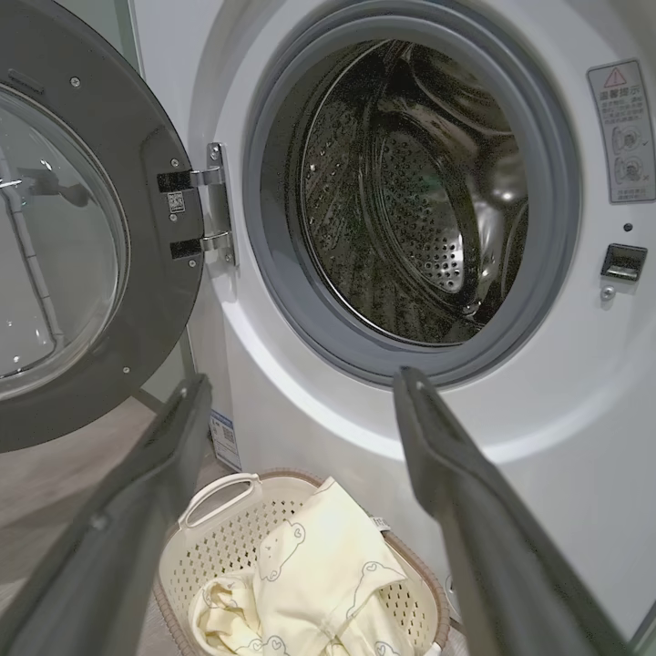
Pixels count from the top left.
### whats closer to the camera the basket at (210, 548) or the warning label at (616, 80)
The warning label

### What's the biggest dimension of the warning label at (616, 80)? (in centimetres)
About 8.1 centimetres

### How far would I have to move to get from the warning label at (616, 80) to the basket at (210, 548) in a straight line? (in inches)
About 23.3 inches

